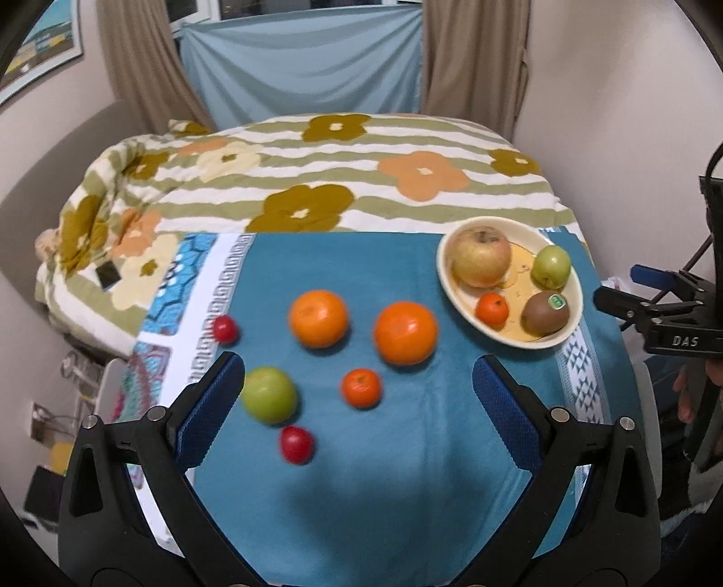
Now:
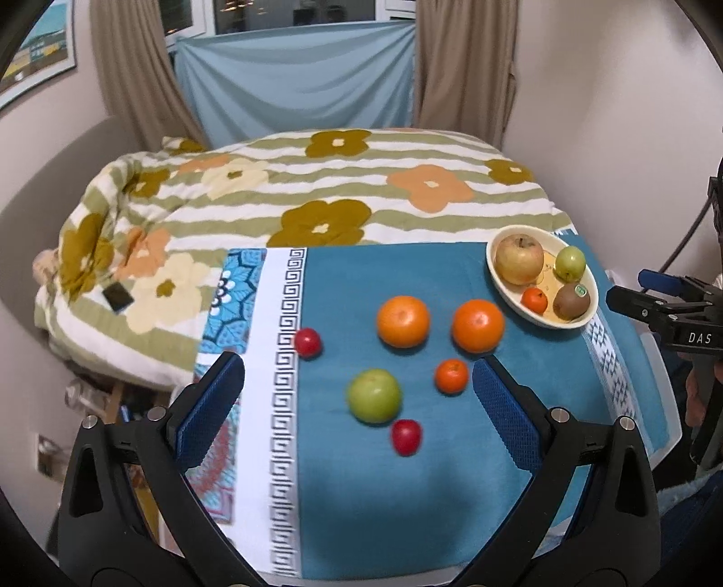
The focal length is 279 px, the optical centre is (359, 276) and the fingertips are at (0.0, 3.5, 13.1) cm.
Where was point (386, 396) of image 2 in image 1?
[275, 398]
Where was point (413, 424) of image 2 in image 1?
[302, 432]
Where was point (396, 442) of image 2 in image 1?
[283, 448]
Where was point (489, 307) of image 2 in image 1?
[420, 312]
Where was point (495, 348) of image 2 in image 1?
[426, 361]
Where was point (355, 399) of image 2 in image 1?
[242, 394]
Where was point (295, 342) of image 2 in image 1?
[214, 329]
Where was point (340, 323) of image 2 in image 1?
[265, 314]
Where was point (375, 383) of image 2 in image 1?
[261, 381]
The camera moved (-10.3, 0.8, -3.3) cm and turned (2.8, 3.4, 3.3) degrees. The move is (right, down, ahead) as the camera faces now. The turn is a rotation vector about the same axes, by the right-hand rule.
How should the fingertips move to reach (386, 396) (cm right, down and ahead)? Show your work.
In image 1: (275, 398)
Lens distortion: too large to triangulate
Estimated depth ≈ 23.0 cm
Right of the camera ≈ 2.4 cm
Down from the camera ≈ 10.7 cm
From the fingertips = (right, down, depth) - fingertips = (2.4, 10.7, 23.0) - (0.0, 3.5, 13.1) = (2.4, 7.2, 9.9) cm
Is that point where the fingertips would close? no
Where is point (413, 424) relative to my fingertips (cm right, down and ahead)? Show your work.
In image 1: (302, 432)
Lens distortion: too large to triangulate
Estimated depth ≈ 22.8 cm
Right of the camera ≈ 5.0 cm
Down from the camera ≈ 13.7 cm
From the fingertips = (right, down, depth) - fingertips = (5.0, 13.7, 22.8) - (0.0, 3.5, 13.1) = (5.0, 10.2, 9.7) cm
Is that point where the fingertips would close? no
